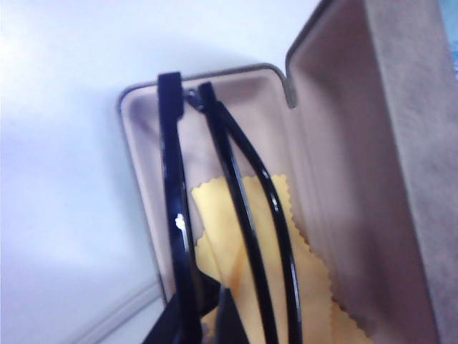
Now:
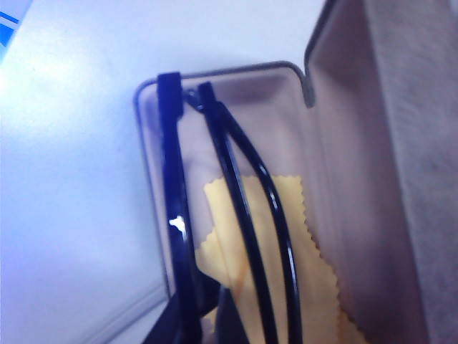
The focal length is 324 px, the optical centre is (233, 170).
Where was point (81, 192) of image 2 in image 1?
out of view
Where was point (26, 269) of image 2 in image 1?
out of view
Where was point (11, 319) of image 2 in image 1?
out of view
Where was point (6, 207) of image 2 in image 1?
out of view
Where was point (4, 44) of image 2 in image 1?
out of view
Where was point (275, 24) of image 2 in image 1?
out of view
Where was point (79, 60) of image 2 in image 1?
out of view
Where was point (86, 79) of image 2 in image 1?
out of view
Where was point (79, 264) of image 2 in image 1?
out of view
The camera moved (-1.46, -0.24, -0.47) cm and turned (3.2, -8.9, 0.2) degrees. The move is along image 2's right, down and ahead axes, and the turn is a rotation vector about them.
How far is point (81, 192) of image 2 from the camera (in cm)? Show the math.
Match in image 1: out of view, so can't triangulate
Depth ≈ 13.1 cm
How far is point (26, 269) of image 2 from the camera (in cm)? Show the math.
Match in image 1: out of view, so can't triangulate
Depth ≈ 12.6 cm
